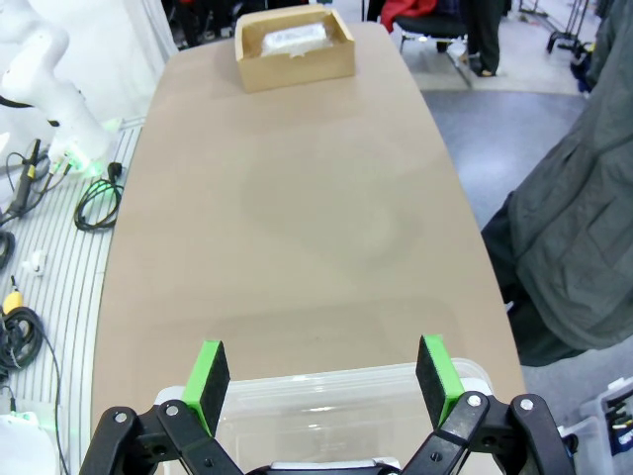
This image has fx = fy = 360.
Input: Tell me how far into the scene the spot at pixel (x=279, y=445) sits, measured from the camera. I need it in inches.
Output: 15.1 in
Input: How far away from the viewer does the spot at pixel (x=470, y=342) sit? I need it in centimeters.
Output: 42.8 cm
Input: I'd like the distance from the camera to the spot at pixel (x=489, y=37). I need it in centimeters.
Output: 190.9 cm
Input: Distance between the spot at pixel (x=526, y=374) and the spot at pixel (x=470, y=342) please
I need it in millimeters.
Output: 1080 mm
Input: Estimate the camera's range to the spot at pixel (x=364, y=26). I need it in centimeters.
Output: 85.4 cm
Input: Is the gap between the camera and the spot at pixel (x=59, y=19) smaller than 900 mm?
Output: No
